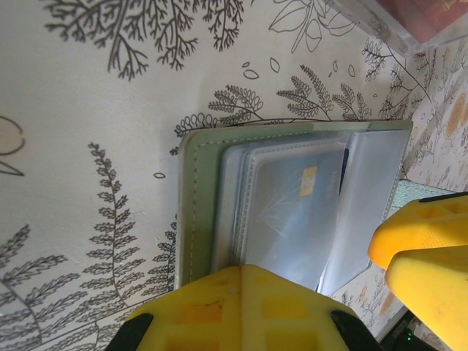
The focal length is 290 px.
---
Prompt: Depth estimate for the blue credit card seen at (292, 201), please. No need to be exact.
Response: ~4in

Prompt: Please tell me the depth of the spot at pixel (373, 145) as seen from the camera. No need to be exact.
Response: ~5in

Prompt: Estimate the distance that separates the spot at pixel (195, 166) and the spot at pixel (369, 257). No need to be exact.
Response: ~4in

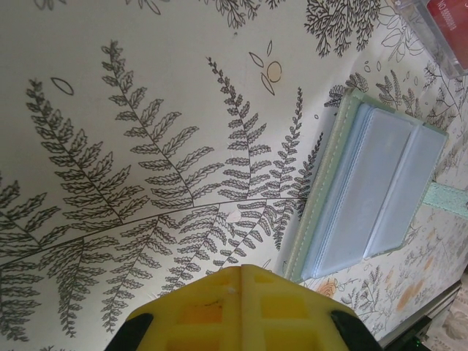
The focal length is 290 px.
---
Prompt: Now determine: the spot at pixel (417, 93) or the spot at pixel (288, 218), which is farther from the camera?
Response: the spot at pixel (417, 93)

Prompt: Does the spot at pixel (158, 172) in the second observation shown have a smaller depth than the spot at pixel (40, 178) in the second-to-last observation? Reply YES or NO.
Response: NO

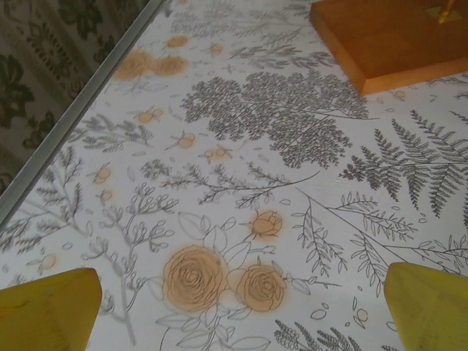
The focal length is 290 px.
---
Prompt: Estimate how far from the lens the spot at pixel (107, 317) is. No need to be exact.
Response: ~7in

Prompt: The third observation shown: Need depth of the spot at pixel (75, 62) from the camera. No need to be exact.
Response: ~13in

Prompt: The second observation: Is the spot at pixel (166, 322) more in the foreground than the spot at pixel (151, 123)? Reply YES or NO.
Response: YES

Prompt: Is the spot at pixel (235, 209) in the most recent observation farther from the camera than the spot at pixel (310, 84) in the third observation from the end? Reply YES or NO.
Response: YES

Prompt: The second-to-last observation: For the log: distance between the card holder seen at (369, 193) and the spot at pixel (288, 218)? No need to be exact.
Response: ~2in

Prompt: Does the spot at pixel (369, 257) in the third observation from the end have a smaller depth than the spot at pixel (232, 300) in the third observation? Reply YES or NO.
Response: YES

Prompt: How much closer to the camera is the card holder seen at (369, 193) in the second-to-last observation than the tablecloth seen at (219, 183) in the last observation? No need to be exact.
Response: 2in

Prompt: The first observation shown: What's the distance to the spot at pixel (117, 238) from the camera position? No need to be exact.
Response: ~3in

